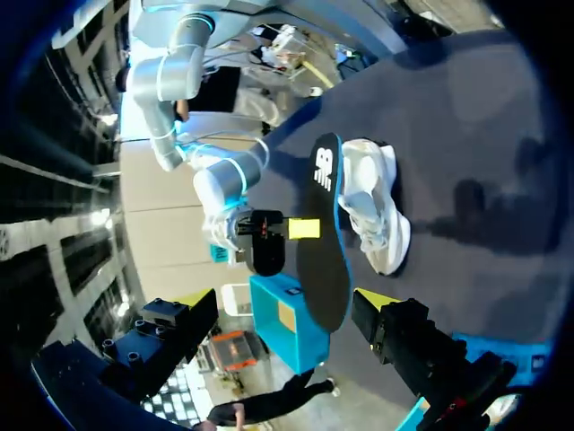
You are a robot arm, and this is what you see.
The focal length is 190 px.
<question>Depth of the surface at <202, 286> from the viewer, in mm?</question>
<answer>2249</answer>
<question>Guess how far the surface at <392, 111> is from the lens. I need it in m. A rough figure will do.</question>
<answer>0.33</answer>
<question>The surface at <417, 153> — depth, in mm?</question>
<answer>303</answer>
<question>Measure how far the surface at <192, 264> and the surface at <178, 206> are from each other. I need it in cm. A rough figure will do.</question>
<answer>75</answer>
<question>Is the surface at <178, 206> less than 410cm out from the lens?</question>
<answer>yes</answer>
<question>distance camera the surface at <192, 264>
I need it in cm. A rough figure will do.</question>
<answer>216</answer>
